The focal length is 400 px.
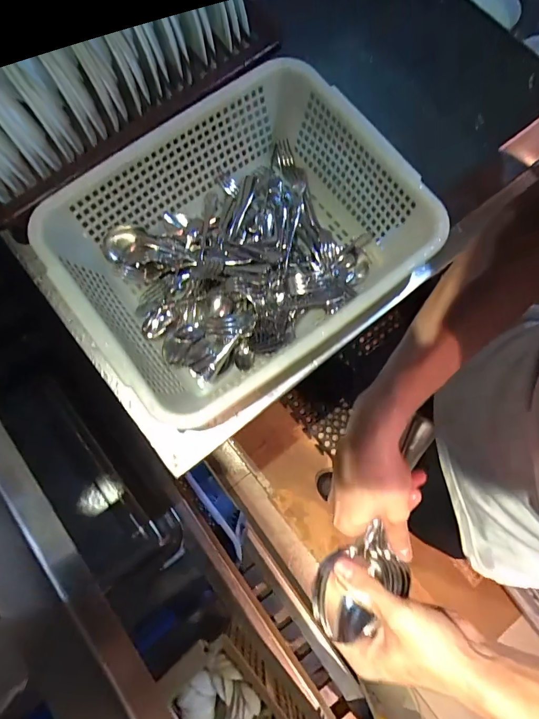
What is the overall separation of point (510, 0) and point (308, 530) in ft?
5.704

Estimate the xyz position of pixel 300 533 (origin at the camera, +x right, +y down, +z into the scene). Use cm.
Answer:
(9.8, 55.4, 126.0)

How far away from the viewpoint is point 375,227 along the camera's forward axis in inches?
23.14

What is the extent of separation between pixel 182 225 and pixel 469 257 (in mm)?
423

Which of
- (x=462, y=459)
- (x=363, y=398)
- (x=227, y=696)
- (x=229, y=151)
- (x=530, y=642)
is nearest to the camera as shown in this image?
(x=363, y=398)

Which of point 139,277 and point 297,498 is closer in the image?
point 139,277

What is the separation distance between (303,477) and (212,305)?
87.8 cm

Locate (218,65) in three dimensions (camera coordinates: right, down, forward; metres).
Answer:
(-0.071, -0.406, 0.545)

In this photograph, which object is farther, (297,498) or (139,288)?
(297,498)

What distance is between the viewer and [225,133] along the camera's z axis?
0.570 metres

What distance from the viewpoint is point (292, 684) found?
0.588 m

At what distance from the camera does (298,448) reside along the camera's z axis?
1313mm

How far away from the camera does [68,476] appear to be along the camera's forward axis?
60.4 centimetres

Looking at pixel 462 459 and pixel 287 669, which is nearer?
pixel 462 459

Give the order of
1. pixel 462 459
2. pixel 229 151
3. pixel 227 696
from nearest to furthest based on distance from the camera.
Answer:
pixel 462 459, pixel 227 696, pixel 229 151

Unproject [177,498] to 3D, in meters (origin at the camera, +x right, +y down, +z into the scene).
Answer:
(-0.155, 0.233, 0.665)

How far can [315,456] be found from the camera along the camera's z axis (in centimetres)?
131.0

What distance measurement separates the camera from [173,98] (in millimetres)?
552

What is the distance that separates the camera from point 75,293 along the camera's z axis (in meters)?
0.464

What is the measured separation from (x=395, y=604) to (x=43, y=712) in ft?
0.813

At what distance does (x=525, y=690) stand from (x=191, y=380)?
452 mm

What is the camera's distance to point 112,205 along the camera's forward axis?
1.787 feet

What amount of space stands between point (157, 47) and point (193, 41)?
53 millimetres
